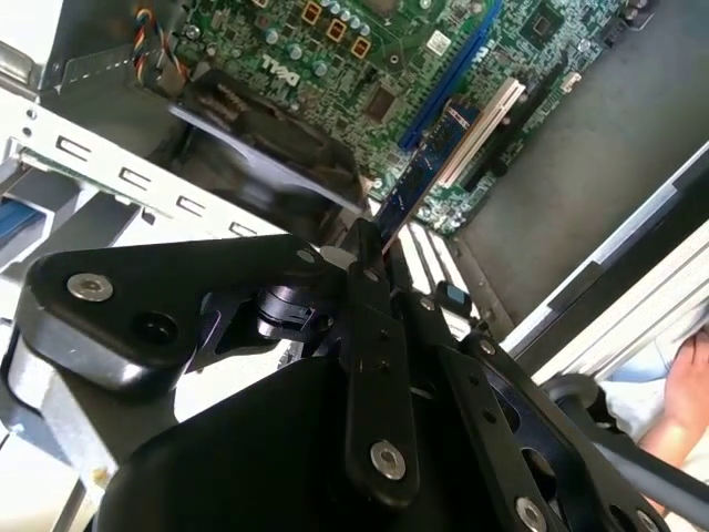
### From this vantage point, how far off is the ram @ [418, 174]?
roughly 0.15 m

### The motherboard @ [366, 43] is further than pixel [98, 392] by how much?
roughly 0.22 m

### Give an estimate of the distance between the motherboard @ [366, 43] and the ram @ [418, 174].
roughly 0.18 m

